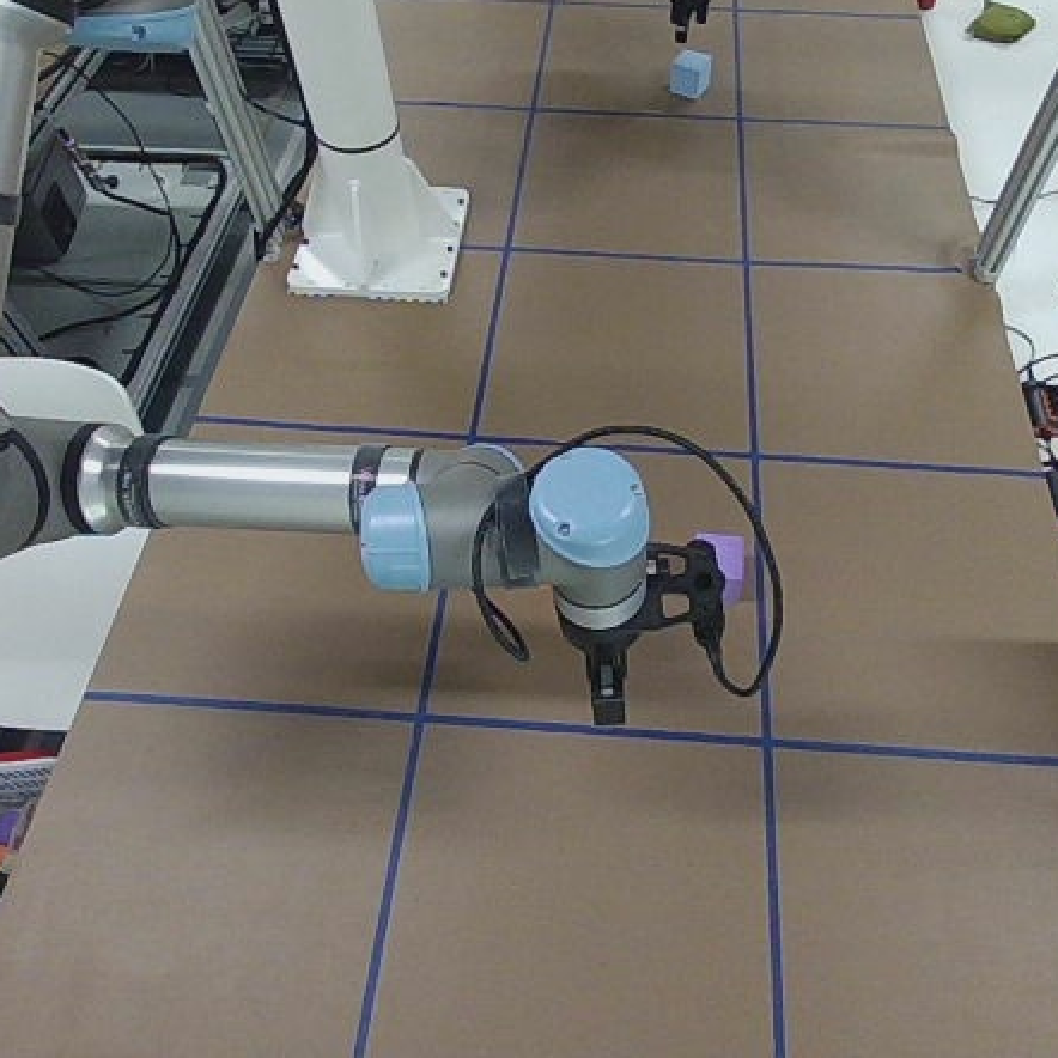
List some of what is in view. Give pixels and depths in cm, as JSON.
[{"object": "green bean bag", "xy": [1001, 22], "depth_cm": 203.6}]
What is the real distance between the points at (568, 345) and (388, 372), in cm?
27.2
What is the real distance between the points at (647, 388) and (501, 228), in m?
0.428
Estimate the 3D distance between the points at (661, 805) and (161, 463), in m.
0.616
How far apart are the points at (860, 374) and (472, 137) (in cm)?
84.8
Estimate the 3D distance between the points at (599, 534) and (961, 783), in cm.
66.0
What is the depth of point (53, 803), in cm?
96.2
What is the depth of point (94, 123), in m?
3.069
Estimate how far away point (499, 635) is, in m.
1.073
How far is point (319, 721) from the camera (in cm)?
101.5
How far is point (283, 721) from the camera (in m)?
1.016
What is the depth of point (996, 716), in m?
1.021
